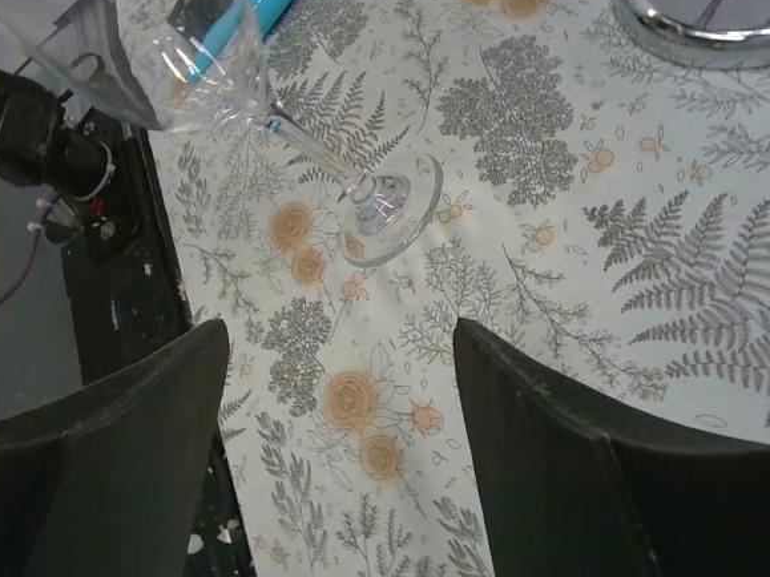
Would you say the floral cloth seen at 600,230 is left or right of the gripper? right
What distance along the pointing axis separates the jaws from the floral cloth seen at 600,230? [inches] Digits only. 5.1
